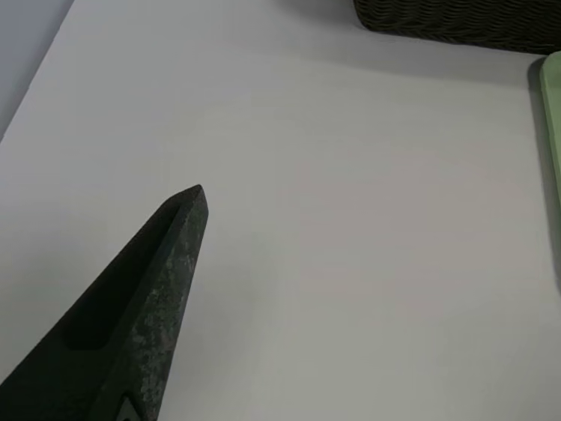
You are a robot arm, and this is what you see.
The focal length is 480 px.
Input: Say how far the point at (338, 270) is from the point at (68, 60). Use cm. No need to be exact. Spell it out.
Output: Twenty-eight centimetres.
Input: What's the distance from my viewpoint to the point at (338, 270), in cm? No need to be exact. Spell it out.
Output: Thirty-three centimetres.
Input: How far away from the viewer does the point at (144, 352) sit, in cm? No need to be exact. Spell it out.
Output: Nine centimetres.
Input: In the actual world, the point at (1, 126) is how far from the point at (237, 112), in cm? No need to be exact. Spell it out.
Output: Eighteen centimetres.
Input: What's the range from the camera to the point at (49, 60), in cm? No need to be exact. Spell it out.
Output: Forty-two centimetres.
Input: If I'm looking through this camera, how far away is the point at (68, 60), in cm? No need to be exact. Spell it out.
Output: Forty-two centimetres.
